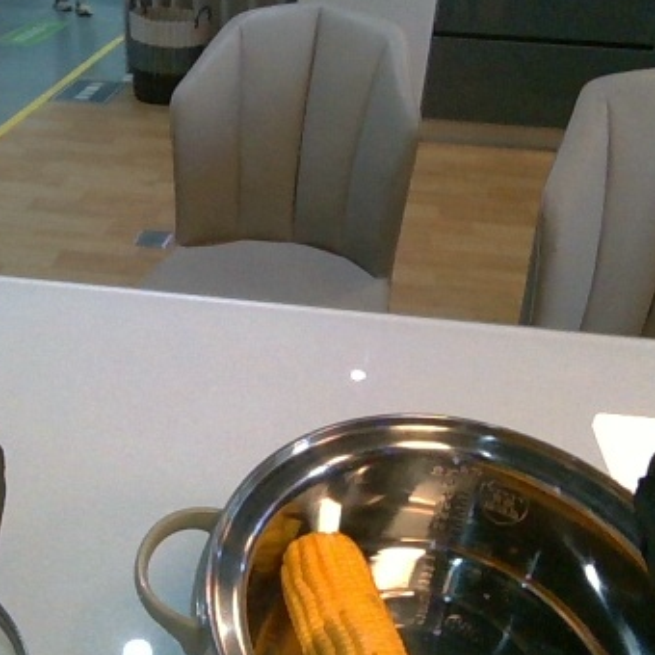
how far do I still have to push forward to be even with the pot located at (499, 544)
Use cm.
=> 22.8 cm.
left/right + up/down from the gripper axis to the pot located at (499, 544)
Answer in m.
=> 0.133 m to the right / 0.261 m down.
